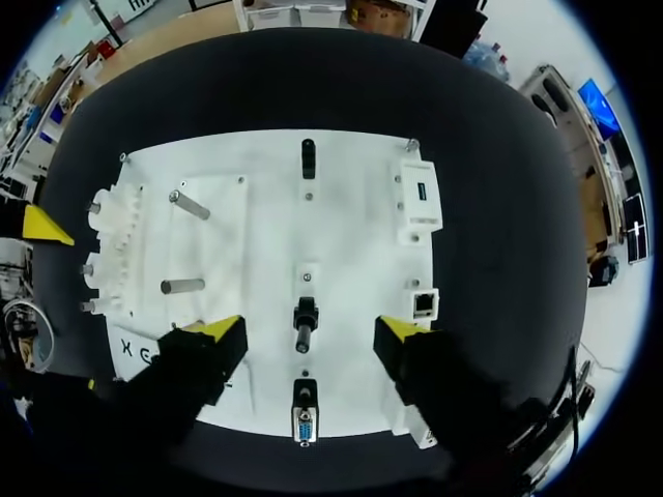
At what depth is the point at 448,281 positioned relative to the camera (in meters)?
0.150

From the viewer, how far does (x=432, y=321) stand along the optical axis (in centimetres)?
14.5

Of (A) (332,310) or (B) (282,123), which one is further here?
(B) (282,123)

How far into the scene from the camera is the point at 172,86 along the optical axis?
172 millimetres

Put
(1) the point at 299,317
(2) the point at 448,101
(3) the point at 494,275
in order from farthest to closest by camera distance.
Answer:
(2) the point at 448,101, (3) the point at 494,275, (1) the point at 299,317

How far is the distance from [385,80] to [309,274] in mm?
212

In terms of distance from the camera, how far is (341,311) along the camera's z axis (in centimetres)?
13.9

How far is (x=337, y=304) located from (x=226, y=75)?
258 mm

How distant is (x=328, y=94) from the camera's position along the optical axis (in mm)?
171

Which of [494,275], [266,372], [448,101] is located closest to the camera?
[266,372]

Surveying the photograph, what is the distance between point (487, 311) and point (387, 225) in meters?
0.127

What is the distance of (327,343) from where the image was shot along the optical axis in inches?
5.36

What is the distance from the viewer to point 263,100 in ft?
0.552

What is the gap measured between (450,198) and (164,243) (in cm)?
23.6

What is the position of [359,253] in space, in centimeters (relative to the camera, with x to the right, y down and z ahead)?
(2.7, 0.7, 14.5)

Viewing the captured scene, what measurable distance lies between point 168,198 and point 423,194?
0.193 m

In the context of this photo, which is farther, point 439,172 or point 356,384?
point 439,172

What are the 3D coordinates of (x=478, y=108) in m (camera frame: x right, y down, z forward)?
(0.199, -0.169, 0.182)

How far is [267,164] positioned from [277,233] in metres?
0.054

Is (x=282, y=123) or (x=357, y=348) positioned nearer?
(x=357, y=348)

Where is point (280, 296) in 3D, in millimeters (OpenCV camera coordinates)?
(-26, 36, 140)

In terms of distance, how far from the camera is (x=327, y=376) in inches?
5.23

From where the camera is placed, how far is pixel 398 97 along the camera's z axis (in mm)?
175
